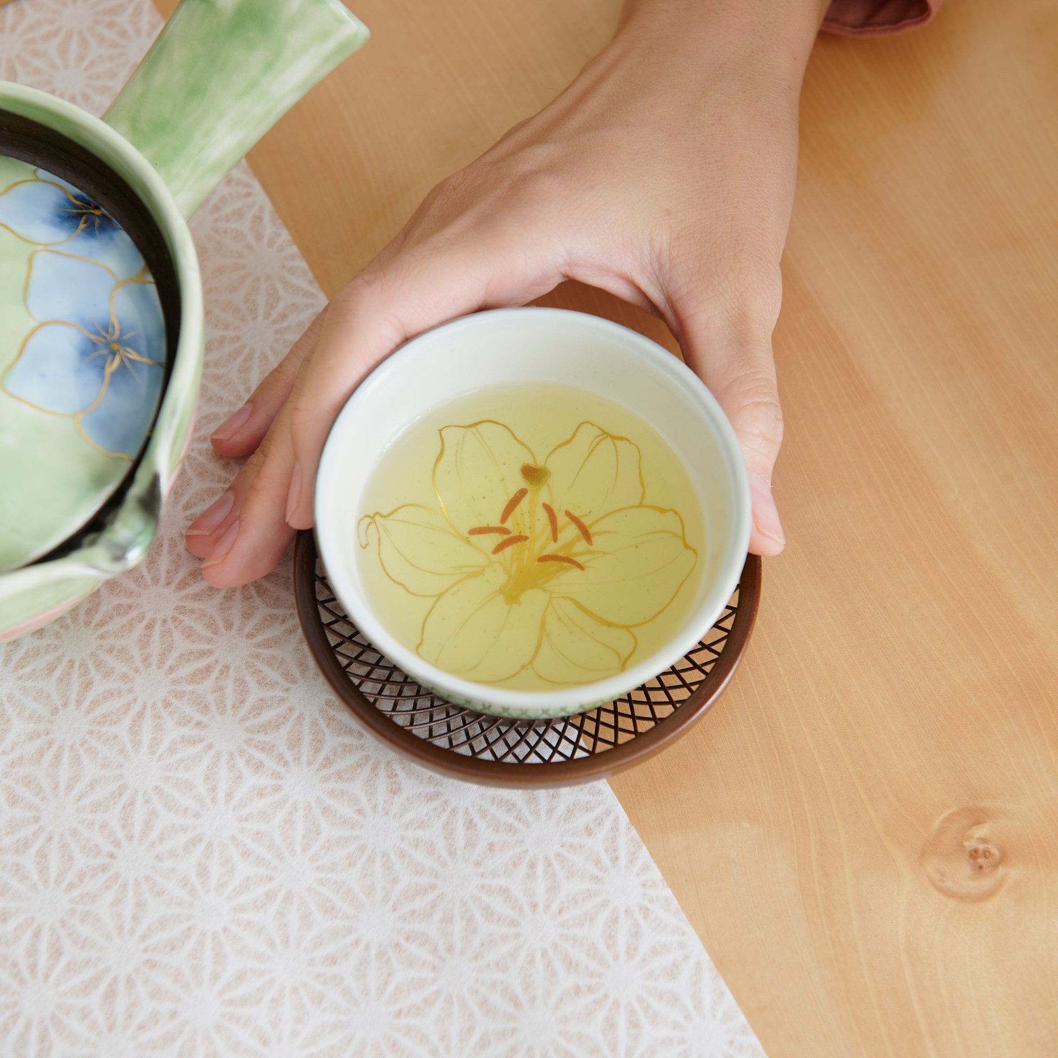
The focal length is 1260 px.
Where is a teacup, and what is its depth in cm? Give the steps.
Position in the image: (552, 365)
Opposite edges: (324, 457), (746, 482)
Span in the image = √((746 − 324)² + (482 − 457)²) = 423 px
True span ≈ 8.9 cm
Depth = focal length × true span ÷ span in the image = 1260 × 8.9 ÷ 423 = 26.5 cm
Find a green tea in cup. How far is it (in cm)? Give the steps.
Position in the image: (531, 537)
Opposite edges: (356, 528), (702, 547)
Span in the image = √((702 − 356)² + (547 − 528)²) = 347 px
True span ≈ 7.7 cm
Depth = focal length × true span ÷ span in the image = 1260 × 7.7 ÷ 347 = 28.0 cm
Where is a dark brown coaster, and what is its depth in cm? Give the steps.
Position in the image: (507, 736)
Opposite edges: (329, 682), (703, 711)
Span in the image = √((703 − 329)² + (711 − 682)²) = 375 px
True span ≈ 8.3 cm
Depth = focal length × true span ÷ span in the image = 1260 × 8.3 ÷ 375 = 27.9 cm
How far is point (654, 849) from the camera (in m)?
0.289
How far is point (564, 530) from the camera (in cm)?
28.4
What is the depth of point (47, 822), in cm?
28.6
